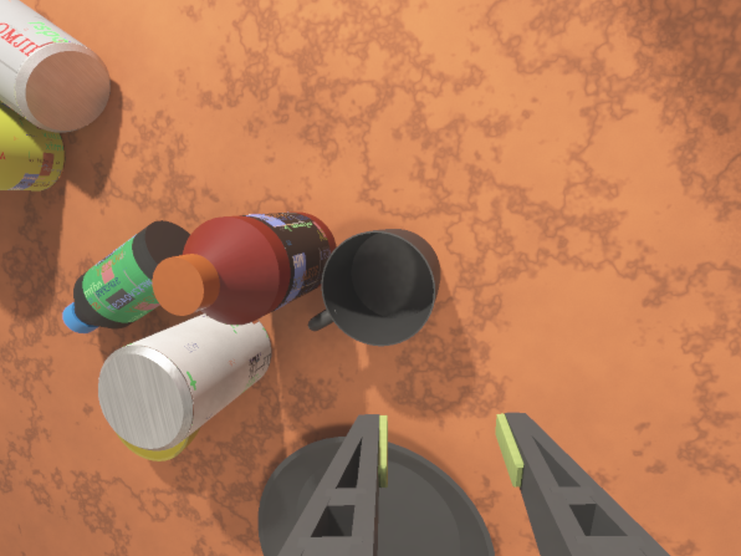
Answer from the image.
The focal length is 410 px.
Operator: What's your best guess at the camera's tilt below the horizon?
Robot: 71°.
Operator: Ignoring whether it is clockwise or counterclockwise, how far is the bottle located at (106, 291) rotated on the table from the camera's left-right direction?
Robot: 31°.
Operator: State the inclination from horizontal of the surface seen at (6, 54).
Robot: 14°.
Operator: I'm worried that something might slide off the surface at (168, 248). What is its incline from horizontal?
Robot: 90°.
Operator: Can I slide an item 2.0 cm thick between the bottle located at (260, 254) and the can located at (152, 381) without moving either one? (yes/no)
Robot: Yes.
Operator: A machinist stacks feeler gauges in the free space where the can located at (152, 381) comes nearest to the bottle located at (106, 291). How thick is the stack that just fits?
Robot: 2.6 cm.
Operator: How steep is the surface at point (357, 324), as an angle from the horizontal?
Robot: 88°.
